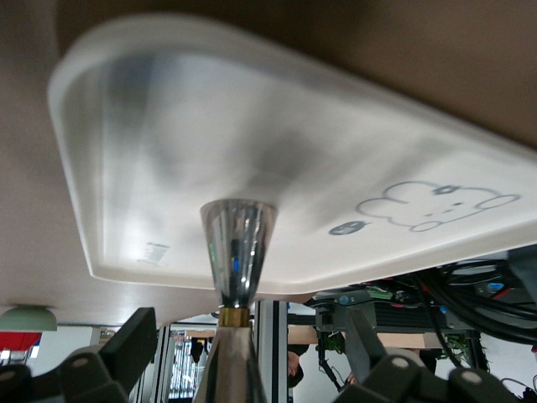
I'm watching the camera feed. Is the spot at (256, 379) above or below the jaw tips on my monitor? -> below
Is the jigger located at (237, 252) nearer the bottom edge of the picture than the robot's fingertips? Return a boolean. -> false
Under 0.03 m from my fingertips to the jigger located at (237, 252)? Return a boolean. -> false
